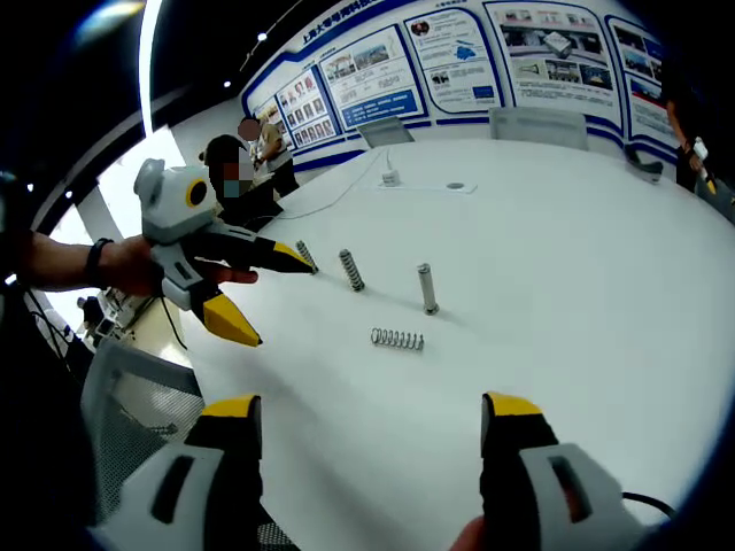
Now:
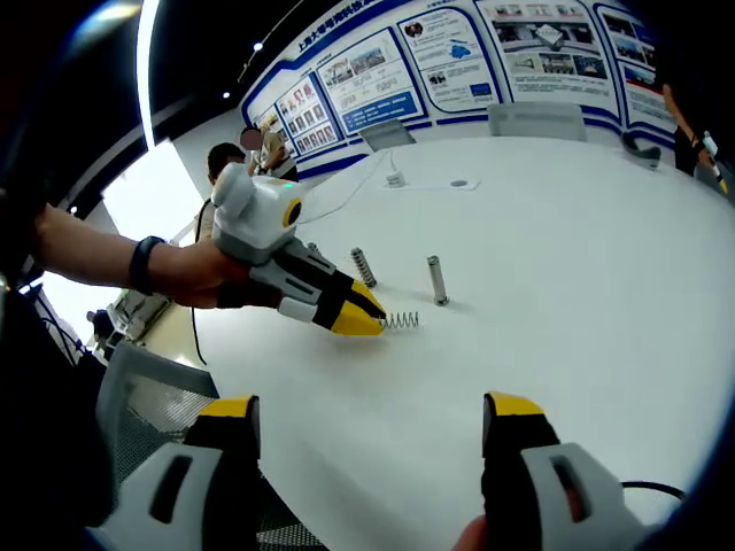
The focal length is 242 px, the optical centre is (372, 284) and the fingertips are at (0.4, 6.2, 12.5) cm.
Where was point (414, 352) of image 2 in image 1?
[402, 362]
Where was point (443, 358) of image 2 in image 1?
[432, 370]
